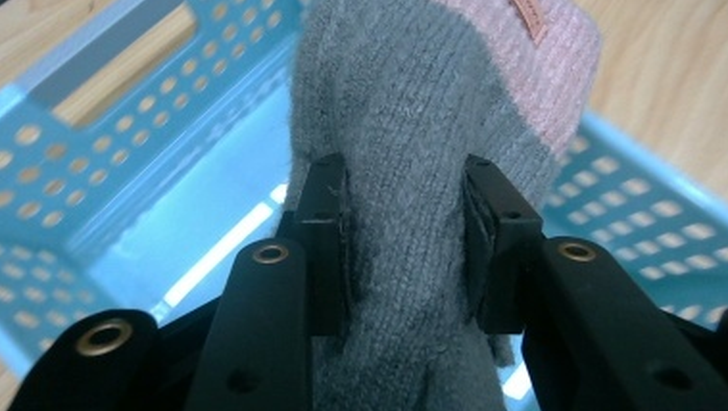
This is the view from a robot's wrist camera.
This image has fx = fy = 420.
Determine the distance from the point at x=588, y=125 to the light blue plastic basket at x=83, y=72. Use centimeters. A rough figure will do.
22 centimetres.
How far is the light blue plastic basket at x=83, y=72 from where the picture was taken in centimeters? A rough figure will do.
18 centimetres.
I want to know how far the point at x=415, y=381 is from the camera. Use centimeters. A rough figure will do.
8 centimetres.
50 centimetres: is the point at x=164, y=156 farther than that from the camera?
No.
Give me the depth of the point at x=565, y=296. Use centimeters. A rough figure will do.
6 centimetres.
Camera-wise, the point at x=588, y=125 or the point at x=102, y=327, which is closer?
The point at x=102, y=327.
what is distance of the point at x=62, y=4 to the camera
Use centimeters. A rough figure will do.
28 centimetres.
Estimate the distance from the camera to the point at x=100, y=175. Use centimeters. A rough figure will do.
22 centimetres.
